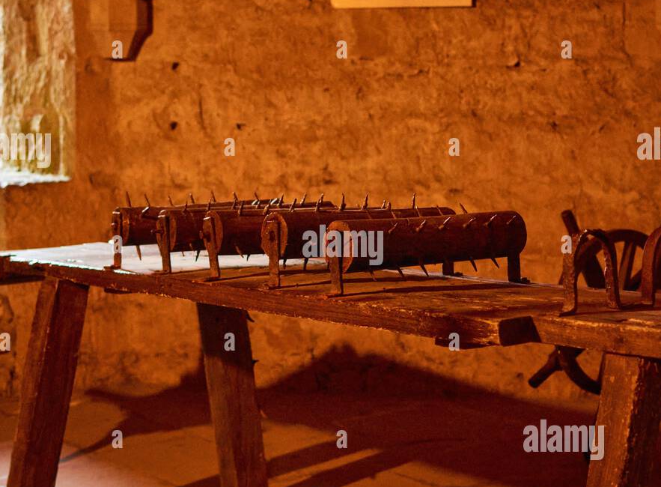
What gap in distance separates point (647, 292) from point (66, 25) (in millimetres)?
4058

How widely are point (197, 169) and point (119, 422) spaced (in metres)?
1.34

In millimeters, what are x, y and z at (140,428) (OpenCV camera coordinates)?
(-838, 817, 5366)

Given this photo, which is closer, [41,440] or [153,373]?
[41,440]

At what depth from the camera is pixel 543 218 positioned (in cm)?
573

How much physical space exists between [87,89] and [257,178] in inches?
36.9

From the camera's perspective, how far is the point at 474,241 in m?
3.09

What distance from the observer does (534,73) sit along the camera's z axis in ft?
18.8

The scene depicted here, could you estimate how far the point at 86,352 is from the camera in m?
6.10

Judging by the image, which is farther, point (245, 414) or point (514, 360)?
point (514, 360)

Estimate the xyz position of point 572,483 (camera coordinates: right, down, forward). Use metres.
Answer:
(0.88, 0.88, 4.43)

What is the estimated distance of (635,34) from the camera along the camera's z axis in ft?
18.1

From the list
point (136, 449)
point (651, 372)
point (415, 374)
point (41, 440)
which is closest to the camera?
point (651, 372)

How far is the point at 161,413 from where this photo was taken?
18.4 feet

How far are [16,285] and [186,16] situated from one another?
1542 mm

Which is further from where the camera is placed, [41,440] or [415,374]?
[415,374]

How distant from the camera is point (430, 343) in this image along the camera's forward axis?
5.85m

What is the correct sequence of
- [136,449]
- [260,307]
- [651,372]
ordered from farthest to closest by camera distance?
[136,449]
[260,307]
[651,372]

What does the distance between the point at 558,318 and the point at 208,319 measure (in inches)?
66.7

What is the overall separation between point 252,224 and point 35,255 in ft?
3.24

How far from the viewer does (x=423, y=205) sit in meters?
6.02

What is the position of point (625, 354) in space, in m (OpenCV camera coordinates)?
(0.59, 0.22, 2.44)

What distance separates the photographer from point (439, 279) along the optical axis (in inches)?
129
